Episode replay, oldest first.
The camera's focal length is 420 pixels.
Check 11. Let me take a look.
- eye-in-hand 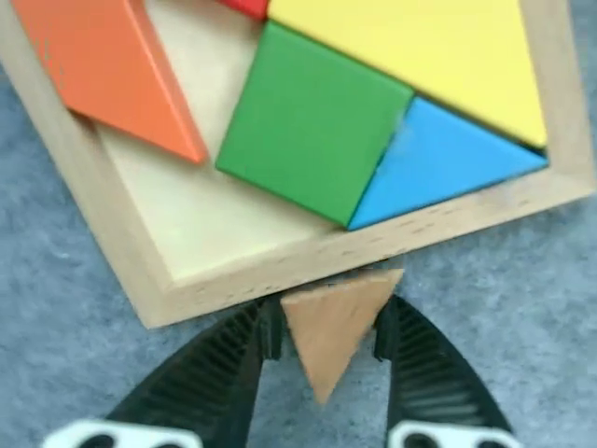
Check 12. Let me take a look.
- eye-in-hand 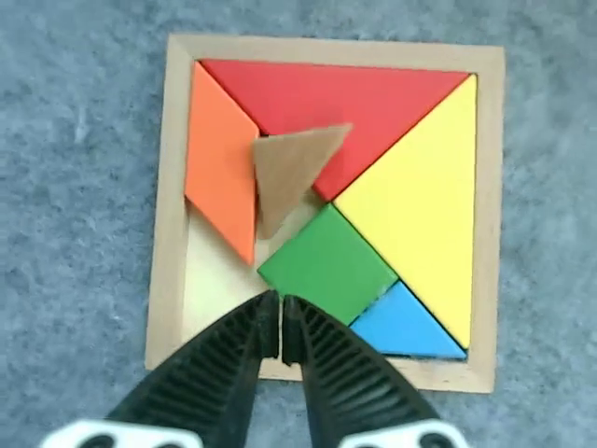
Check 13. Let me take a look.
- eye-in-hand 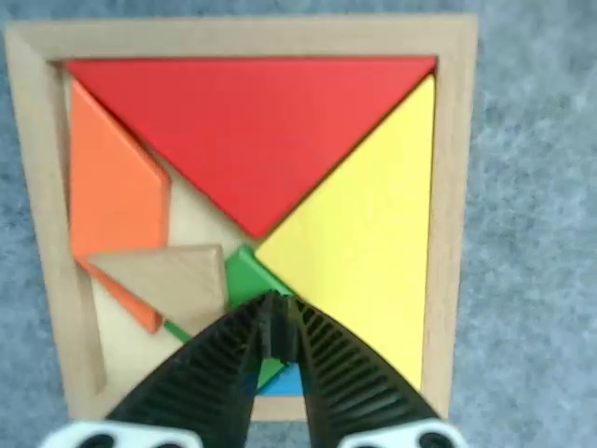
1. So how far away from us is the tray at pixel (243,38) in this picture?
Approx. 0.109 metres
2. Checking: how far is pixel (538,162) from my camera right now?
Approx. 0.122 metres
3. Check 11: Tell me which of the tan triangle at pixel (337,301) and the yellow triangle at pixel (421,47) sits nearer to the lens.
The yellow triangle
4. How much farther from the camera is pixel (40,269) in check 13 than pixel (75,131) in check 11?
0.025 metres
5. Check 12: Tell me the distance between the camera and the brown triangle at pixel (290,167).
Approx. 0.143 metres
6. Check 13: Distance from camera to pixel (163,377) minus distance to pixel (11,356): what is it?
Approx. -0.051 metres
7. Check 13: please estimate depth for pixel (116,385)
Approx. 0.139 metres
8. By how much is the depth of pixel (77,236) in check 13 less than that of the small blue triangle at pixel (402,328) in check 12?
0.025 metres
